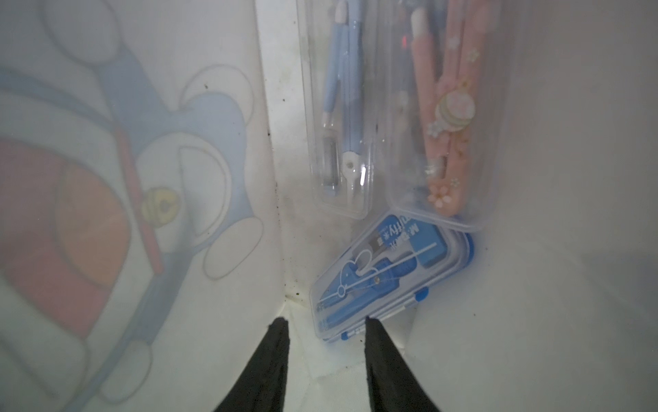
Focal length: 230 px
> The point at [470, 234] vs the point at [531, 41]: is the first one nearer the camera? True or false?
False.
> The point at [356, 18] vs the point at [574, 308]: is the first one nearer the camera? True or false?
False.
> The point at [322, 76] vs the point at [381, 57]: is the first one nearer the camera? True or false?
False.
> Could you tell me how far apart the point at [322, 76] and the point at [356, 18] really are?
3.9 centimetres.
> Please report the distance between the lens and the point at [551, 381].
12.6 centimetres.
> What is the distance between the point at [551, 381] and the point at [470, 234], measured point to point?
8.5 centimetres.
